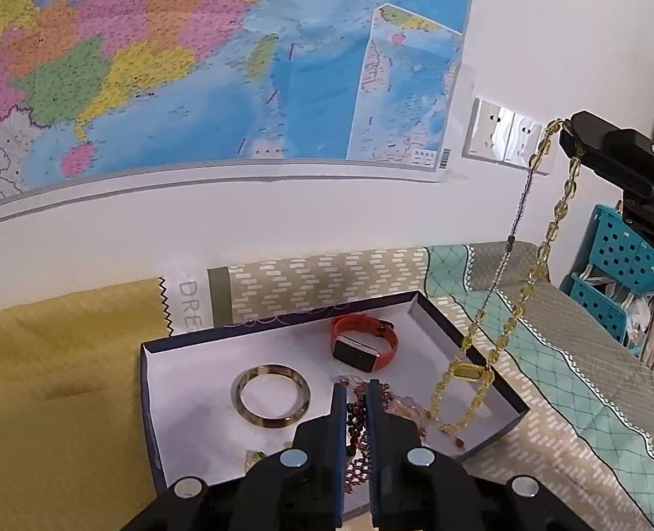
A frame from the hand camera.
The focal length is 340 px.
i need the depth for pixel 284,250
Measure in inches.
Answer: 15.3 in
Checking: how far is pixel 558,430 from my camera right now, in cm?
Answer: 25.1 cm
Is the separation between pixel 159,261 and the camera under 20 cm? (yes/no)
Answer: no
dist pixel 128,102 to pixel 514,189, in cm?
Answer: 56.7 cm
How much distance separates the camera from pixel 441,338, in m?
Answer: 0.344 m
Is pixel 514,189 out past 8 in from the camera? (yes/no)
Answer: yes
